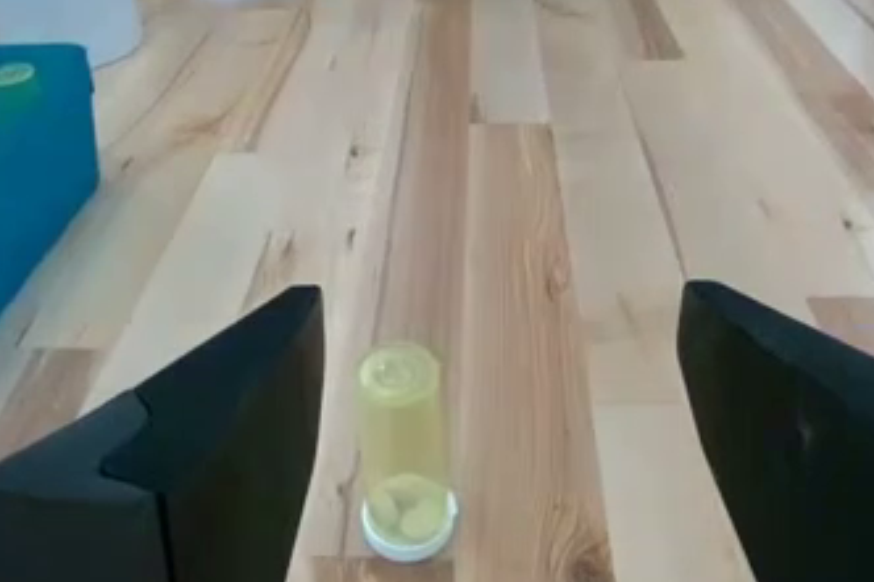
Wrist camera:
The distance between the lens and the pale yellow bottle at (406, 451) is 22.4cm.
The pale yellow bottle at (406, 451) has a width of 2.3cm.
